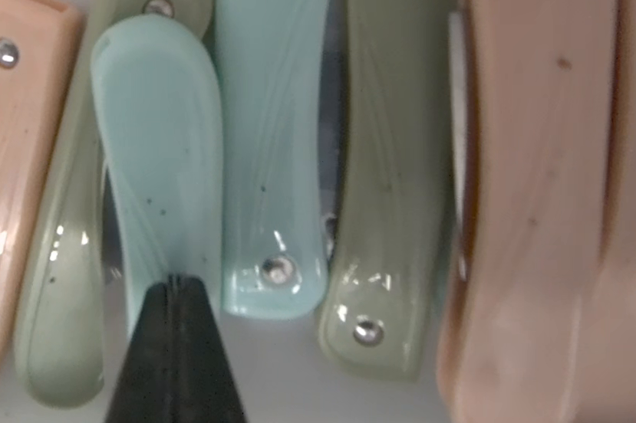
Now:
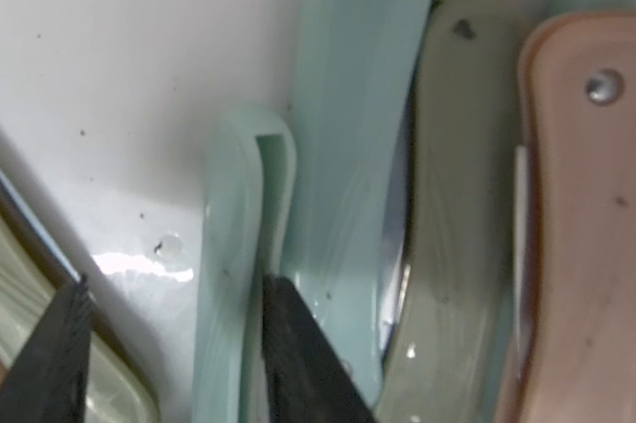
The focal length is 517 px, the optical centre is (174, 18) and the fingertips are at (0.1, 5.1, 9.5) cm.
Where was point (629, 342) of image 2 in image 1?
[579, 218]
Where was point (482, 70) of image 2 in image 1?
out of view
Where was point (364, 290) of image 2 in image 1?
[302, 183]
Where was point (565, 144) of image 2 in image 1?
[497, 2]
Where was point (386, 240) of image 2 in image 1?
[323, 126]
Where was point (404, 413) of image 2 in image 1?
[352, 312]
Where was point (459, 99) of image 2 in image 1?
out of view
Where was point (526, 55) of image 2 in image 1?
out of view
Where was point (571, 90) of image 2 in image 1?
out of view
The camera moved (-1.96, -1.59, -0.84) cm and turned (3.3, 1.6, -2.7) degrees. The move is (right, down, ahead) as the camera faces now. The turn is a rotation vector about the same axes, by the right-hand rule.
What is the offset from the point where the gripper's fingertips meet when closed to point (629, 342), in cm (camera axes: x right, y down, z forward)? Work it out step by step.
Same point in image 1: (579, 218)
Lens distortion: small, but non-square pixels can throw off triangulation
Depth ≈ 9.3 cm
Right of the camera ≈ 8.3 cm
Down from the camera ≈ 5.5 cm
From the fingertips = (right, down, depth) - fingertips = (8.3, 5.5, 9.3) - (0.1, 5.1, 9.5) = (8.2, 0.4, -0.2) cm
Is that point where the fingertips would close? no
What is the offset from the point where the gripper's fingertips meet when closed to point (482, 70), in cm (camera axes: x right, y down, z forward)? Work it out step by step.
Same point in image 1: out of view, so can't triangulate
Depth ≈ 9.6 cm
Right of the camera = (x - centre x) * depth / focal length = (482 - 174) * 9.6 / 517 = 5.7 cm
Down from the camera = (y - centre y) * depth / focal length = (70 - 18) * 9.6 / 517 = 1.0 cm
From the fingertips = (right, down, depth) - fingertips = (5.7, 1.0, 9.6) - (0.1, 5.1, 9.5) = (5.6, -4.1, 0.1) cm
Is that point where the fingertips would close? no
